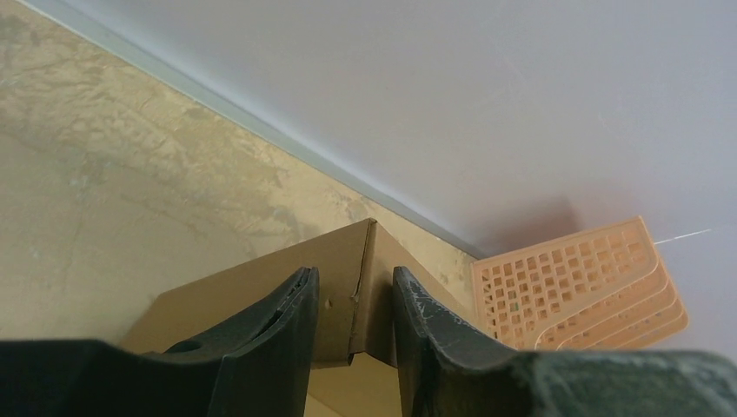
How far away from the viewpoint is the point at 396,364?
0.127 meters

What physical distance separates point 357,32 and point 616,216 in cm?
57.7

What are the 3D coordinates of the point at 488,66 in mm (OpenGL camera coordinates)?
(114, 145, -371)

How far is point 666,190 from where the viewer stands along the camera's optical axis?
583mm

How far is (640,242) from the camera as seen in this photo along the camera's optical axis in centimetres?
52.3

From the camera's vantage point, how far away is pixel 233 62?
35.9 centimetres

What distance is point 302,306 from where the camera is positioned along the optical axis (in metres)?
0.110

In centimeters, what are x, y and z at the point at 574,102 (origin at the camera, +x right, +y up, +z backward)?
(22.3, 12.3, -41.4)

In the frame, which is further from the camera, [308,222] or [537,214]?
[537,214]

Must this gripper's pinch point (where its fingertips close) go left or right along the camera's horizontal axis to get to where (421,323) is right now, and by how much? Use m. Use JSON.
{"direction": "right", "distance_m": 0.019}

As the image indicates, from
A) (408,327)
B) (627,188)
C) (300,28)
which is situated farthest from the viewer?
(627,188)

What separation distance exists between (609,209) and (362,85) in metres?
0.502

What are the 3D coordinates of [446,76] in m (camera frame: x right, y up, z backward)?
(0.074, 0.139, -0.380)

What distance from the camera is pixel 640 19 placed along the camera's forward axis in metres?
0.329

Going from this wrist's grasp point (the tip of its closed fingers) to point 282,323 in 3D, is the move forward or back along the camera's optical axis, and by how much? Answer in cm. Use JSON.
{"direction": "back", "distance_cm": 5.9}

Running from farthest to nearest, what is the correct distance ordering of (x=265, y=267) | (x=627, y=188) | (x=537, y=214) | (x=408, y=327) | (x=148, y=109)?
1. (x=537, y=214)
2. (x=627, y=188)
3. (x=148, y=109)
4. (x=265, y=267)
5. (x=408, y=327)

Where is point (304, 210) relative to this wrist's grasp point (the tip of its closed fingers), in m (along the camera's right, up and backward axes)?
(-0.068, 0.027, -0.262)

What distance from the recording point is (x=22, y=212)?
0.225 metres

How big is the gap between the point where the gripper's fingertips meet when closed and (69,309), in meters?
0.199

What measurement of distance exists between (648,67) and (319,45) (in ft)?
1.083

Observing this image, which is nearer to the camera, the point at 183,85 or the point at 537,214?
the point at 183,85

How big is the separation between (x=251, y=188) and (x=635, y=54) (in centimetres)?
39.7

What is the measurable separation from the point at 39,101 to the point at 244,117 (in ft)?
0.561

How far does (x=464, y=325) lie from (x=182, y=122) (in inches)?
12.87

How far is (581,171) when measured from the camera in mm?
533

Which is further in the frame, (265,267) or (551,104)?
(551,104)

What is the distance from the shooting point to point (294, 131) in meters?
0.441
